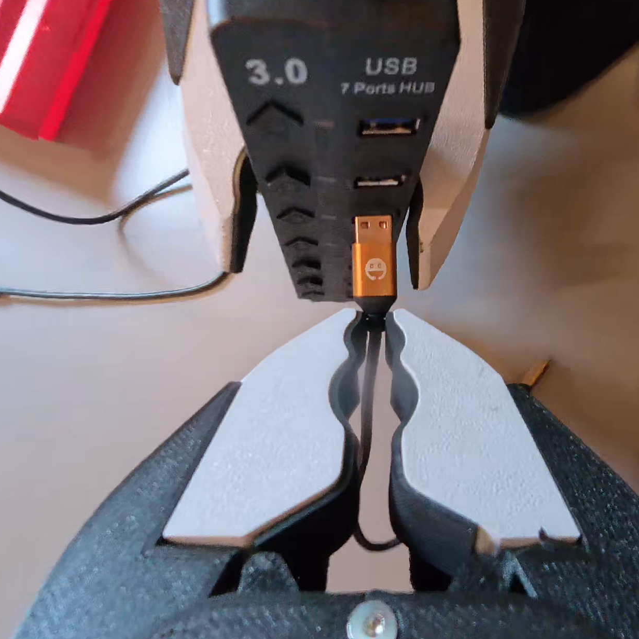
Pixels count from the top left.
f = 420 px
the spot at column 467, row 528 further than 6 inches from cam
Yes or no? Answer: no
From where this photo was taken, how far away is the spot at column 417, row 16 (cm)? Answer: 7.5
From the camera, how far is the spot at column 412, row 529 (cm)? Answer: 6.8
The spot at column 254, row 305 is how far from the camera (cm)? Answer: 29.6
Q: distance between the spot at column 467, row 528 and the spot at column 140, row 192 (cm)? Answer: 32.3
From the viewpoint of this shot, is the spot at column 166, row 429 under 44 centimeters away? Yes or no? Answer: yes
